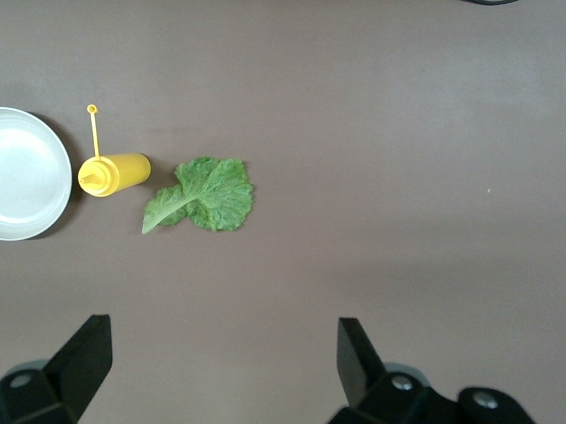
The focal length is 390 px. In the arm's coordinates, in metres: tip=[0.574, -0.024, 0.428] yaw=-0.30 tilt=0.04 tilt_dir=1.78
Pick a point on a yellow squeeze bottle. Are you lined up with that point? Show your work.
Yellow squeeze bottle: at (103, 174)
Where the gripper would land: (249, 203)
Offset right in the picture ≈ -0.161 m
Offset up in the picture ≈ 0.053 m
Picture right, in the arm's axes = (cos(yaw), sin(yaw)) = (cos(-0.30), sin(-0.30)) = (0.955, -0.296)
Picture up, in the arm's axes = (-sin(yaw), cos(yaw)) = (0.296, 0.955)
Move = offset right × picture right + offset up × picture up = -0.161 × (0.955, -0.296) + 0.053 × (0.296, 0.955) = (-0.138, 0.098) m
Goal = tip + move = (0.574, -0.024) + (-0.138, 0.098) = (0.436, 0.074) m
Distance to move = √((-0.138)² + 0.098²) = 0.169 m
Lined up (within 0.02 m)? 0.169 ≥ 0.02, so no
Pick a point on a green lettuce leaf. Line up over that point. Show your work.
Green lettuce leaf: at (212, 194)
Where the gripper would land: (249, 203)
Offset right in the picture ≈ -0.054 m
Offset up in the picture ≈ 0.015 m
Picture right, in the arm's axes = (cos(yaw), sin(yaw)) = (cos(-0.30), sin(-0.30)) = (0.955, -0.296)
Picture up, in the arm's axes = (-sin(yaw), cos(yaw)) = (0.296, 0.955)
Move = offset right × picture right + offset up × picture up = -0.054 × (0.955, -0.296) + 0.015 × (0.296, 0.955) = (-0.047, 0.030) m
Goal = tip + move = (0.574, -0.024) + (-0.047, 0.030) = (0.527, 0.006) m
Distance to move = √((-0.047)² + 0.030²) = 0.056 m
Already lined up (within 0.02 m)? 0.056 ≥ 0.02, so no
